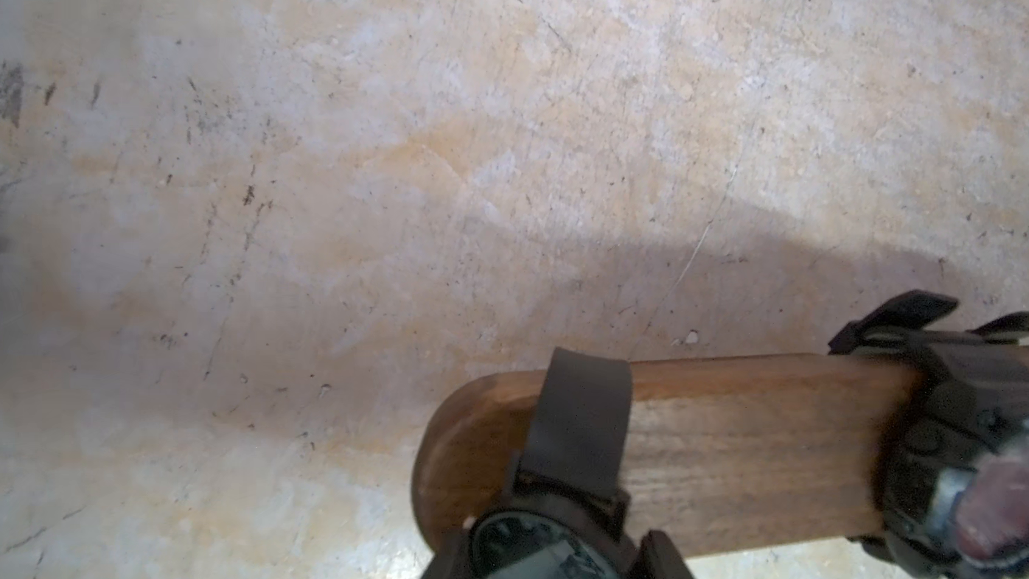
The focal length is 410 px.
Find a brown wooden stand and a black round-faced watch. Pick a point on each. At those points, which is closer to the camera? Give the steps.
Brown wooden stand: pixel (753, 445), depth ≈ 11.0 cm
Black round-faced watch: pixel (554, 552), depth ≈ 8.1 cm
Depths: 8.1 < 11.0
Closer to the camera: black round-faced watch
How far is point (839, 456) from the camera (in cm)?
11.5
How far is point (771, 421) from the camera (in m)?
0.111
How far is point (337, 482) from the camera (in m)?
0.170
